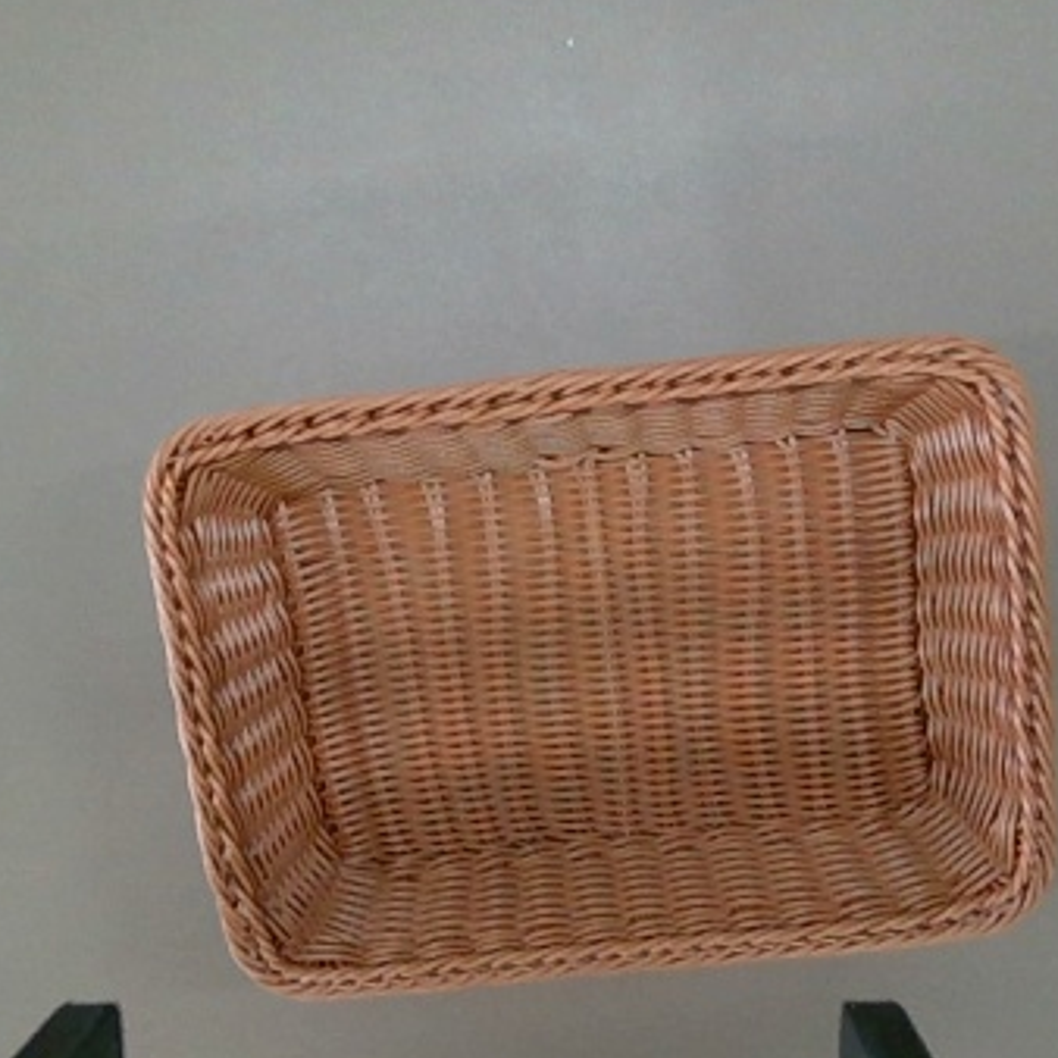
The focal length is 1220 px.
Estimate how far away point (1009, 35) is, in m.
0.489
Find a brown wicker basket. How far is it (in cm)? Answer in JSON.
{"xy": [1006, 590], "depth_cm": 46.7}
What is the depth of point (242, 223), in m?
0.508
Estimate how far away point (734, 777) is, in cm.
53.9
